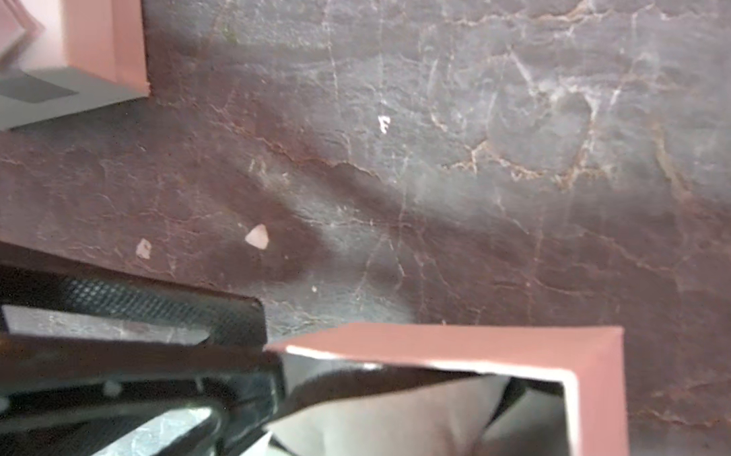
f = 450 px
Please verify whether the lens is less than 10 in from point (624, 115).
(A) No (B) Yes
(B) Yes
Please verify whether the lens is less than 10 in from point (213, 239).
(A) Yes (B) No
(A) Yes
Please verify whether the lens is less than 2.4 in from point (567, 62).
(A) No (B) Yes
(A) No
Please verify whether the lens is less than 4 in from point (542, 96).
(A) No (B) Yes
(A) No
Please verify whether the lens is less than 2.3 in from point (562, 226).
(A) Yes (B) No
(B) No
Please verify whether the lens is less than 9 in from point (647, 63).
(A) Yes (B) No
(A) Yes
